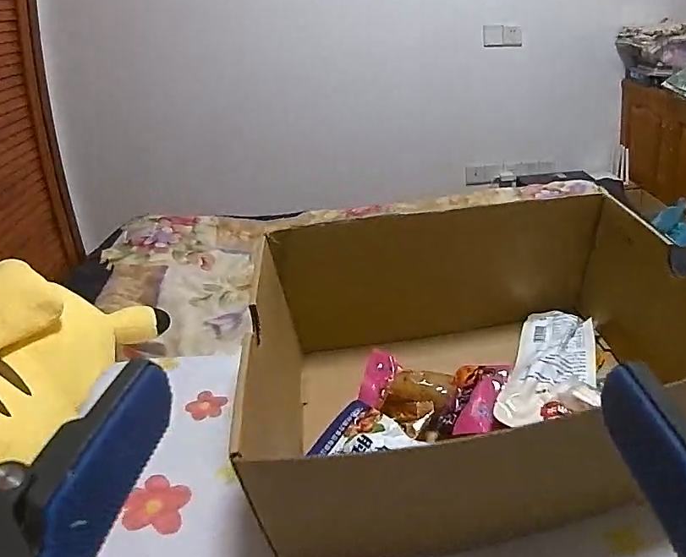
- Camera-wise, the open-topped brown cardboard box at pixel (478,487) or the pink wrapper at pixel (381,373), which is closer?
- The open-topped brown cardboard box
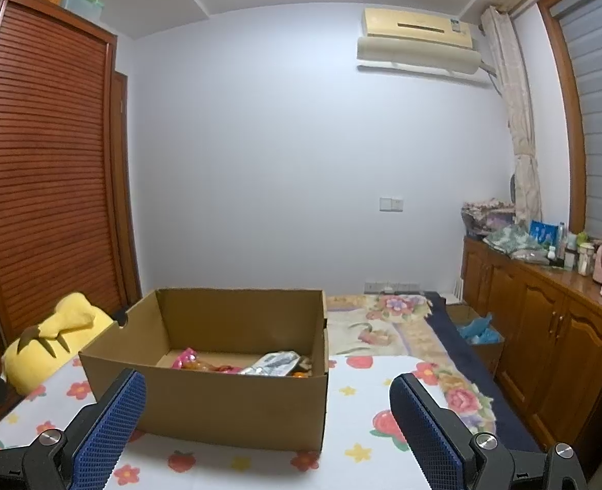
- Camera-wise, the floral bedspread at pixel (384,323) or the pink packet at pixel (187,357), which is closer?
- The pink packet
